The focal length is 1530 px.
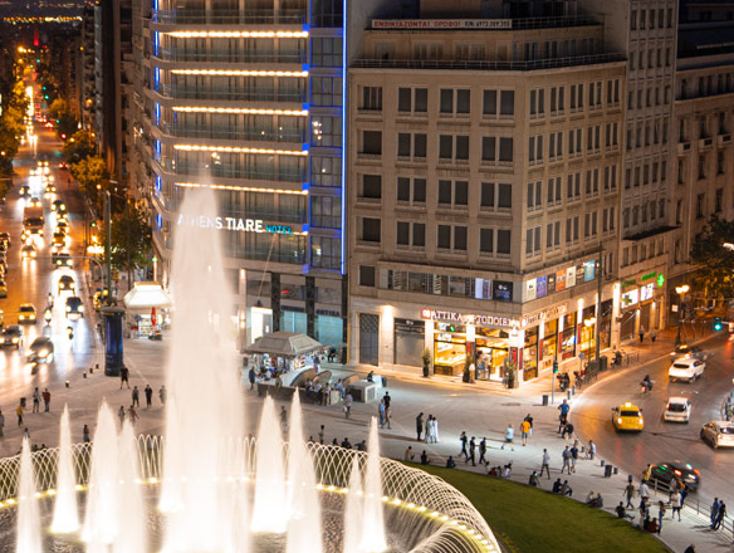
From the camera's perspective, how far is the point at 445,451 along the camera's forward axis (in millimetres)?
75622

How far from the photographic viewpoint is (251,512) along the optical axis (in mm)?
62724

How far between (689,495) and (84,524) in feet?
88.1

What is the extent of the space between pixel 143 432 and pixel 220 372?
50.5 feet

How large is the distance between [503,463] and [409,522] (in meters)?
12.5

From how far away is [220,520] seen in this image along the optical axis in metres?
57.0

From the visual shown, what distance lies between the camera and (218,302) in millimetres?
74046

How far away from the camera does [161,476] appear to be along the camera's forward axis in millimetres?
65876

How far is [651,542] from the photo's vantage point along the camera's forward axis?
204ft

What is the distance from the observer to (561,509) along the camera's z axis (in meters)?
66.0

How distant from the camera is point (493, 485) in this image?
6928cm

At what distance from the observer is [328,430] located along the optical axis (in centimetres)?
7806

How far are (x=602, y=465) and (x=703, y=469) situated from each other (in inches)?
183

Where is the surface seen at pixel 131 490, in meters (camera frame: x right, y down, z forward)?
(-8.41, 7.67, 54.11)

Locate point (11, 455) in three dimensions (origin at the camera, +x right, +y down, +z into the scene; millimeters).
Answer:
(-17015, 8577, 72071)

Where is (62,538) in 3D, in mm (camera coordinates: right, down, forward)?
(-11923, 10283, 58904)
